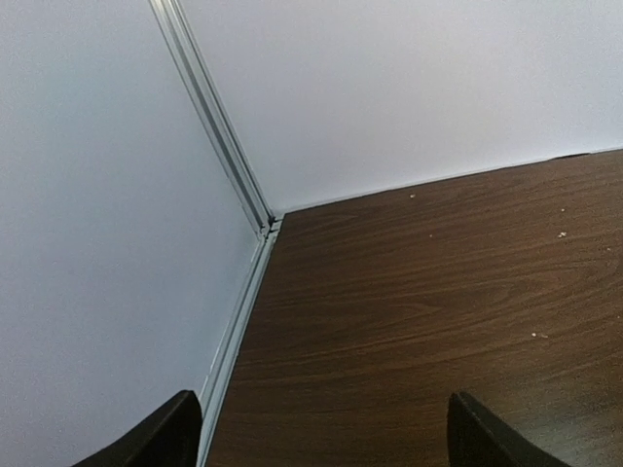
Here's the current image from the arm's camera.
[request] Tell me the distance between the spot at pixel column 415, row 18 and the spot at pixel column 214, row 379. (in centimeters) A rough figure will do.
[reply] 50cm.
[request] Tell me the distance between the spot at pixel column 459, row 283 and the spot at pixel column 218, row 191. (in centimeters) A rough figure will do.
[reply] 34cm.
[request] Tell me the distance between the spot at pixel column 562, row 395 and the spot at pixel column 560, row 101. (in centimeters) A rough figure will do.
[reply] 43cm.
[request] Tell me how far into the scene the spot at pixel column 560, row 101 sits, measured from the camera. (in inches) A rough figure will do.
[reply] 15in.
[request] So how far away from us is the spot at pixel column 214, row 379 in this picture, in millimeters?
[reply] 293mm.
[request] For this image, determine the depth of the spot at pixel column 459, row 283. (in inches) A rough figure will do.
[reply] 12in.
